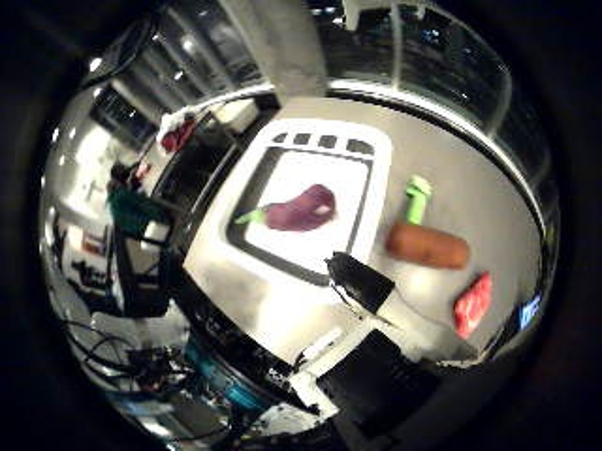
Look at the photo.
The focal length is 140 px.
(1) How far is the point at x=192, y=237 from where the picture was taken in m? Use a full sentence.
Solution: The range from the camera to the point at x=192, y=237 is 1.41 meters.
(2) Estimate the distance between the camera and the point at x=207, y=145. Measure in m. Tell me briefly.
Solution: The point at x=207, y=145 sits 1.86 meters from the camera.
(3) How far are the point at x=258, y=230 and the point at x=251, y=202 from each other in m? Use a full sentence.
Solution: From the point at x=258, y=230 to the point at x=251, y=202 it is 0.08 meters.
(4) I want the one farther from the camera, the point at x=251, y=202 or the point at x=190, y=175. Use a full sentence.
Solution: Of the two, the point at x=251, y=202 and the point at x=190, y=175, the farther is the point at x=190, y=175.
(5) Which is farther away in this picture, the point at x=258, y=230 or the point at x=181, y=179? Use a full sentence.
Solution: Measured from the camera, the farther of the point at x=258, y=230 and the point at x=181, y=179 is the point at x=181, y=179.
(6) Need depth of the point at x=275, y=183 from the camera. Measure in m. Use a full sentence.
Solution: In this image, the depth of the point at x=275, y=183 is roughly 0.40 meters.
(7) Distance, the point at x=207, y=145 to the point at x=275, y=183 in m? Use a full sentence.
Solution: The vector from the point at x=207, y=145 to the point at x=275, y=183 has a length of 2.32 meters.
